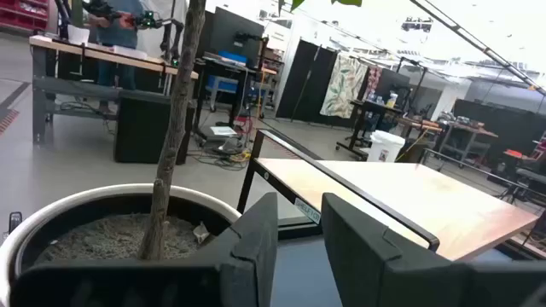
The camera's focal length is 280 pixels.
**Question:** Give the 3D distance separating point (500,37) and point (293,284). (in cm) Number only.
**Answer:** 537

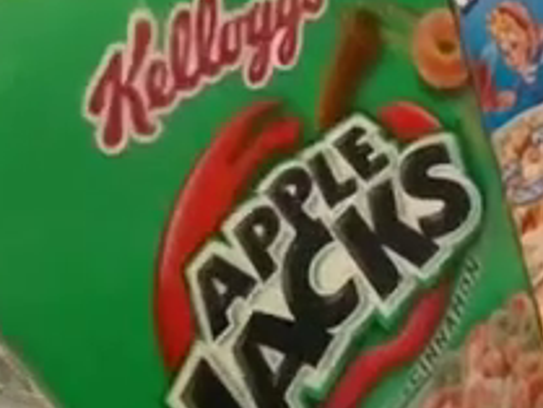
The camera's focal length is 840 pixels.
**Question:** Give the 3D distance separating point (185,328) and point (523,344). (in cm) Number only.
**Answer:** 6

